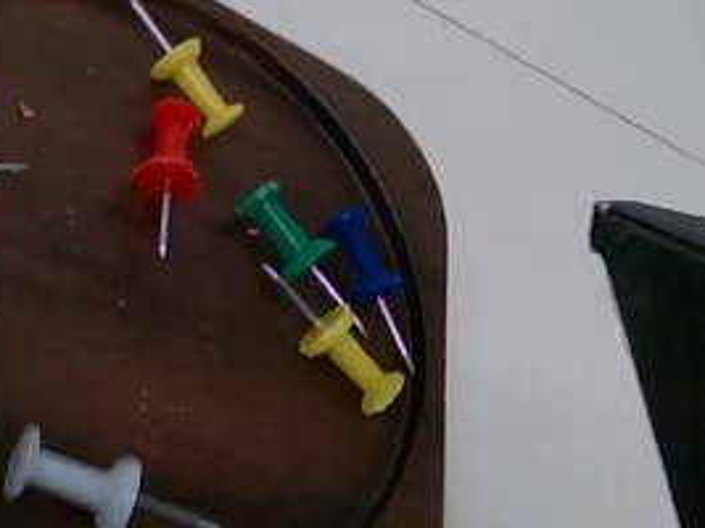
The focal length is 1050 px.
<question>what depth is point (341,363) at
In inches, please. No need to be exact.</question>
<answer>6 in.</answer>
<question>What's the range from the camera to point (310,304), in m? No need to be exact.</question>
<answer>0.17 m.</answer>
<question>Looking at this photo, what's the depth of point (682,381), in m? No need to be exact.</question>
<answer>0.09 m.</answer>
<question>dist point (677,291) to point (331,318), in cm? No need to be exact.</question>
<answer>8 cm.</answer>
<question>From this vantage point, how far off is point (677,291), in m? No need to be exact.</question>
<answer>0.09 m.</answer>
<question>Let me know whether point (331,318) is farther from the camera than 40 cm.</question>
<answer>No.</answer>
